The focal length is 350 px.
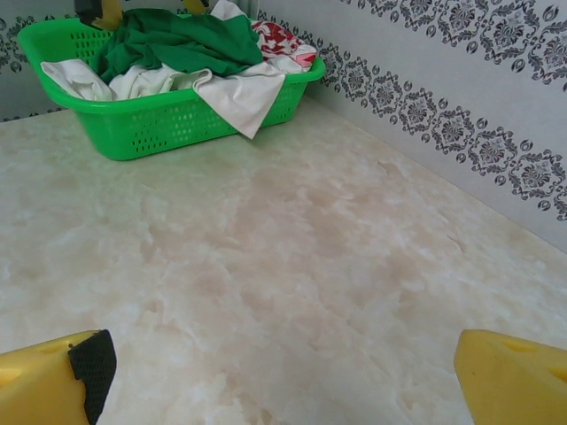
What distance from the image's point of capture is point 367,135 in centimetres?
58.9

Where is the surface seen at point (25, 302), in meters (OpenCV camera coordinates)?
(-0.218, 0.073, 0.290)

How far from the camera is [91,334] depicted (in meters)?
0.086

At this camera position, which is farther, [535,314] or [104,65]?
[104,65]

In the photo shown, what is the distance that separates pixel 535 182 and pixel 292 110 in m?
0.353

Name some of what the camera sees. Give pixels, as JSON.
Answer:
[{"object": "mesh basket", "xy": [177, 125]}]

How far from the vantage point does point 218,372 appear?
0.275m

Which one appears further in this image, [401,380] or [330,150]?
[330,150]

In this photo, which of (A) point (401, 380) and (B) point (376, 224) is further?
(B) point (376, 224)

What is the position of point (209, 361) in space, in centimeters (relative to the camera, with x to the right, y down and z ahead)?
(-6.0, 11.7, 28.0)

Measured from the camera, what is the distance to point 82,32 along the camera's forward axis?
50.2 cm

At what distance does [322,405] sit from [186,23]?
0.420 metres

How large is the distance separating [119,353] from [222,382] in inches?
3.36

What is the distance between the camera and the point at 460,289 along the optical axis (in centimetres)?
37.7

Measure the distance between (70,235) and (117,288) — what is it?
0.281 ft

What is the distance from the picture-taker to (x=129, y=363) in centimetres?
26.9

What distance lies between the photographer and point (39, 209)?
1.195ft

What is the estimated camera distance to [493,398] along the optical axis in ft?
0.258
